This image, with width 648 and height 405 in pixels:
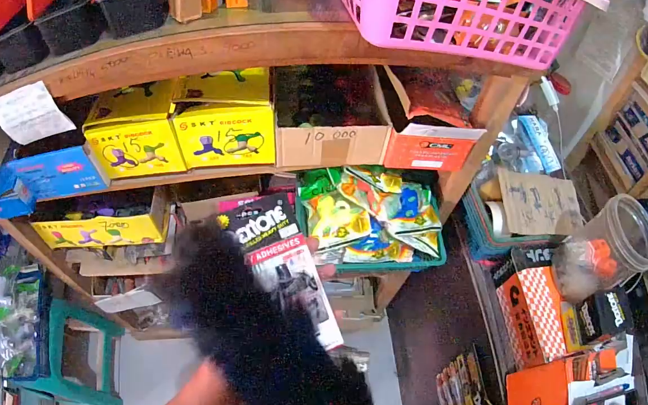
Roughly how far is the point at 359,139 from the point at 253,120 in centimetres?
17.2

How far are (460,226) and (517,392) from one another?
403mm

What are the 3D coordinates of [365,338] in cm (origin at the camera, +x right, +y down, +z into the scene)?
(16.6, 52.7, 126.8)

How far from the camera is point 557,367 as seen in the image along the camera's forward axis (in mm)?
471

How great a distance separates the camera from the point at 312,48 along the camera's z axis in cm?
37.9

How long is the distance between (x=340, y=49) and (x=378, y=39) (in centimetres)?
7.6

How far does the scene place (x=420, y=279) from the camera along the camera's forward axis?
1.058 m

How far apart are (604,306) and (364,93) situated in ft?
2.058

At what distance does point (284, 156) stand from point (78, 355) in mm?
1188

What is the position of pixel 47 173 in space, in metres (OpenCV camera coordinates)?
(-0.481, -0.066, 0.465)

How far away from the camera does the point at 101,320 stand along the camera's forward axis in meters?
1.081

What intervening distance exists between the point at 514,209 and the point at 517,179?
7.3cm

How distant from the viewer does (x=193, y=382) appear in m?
0.313

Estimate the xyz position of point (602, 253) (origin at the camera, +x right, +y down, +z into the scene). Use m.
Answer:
(0.565, 0.084, 0.527)

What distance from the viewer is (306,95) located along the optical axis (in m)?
0.673

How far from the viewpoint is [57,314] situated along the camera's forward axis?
0.847m

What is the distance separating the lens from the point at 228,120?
49.1 cm

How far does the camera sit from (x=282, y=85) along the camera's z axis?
695 mm
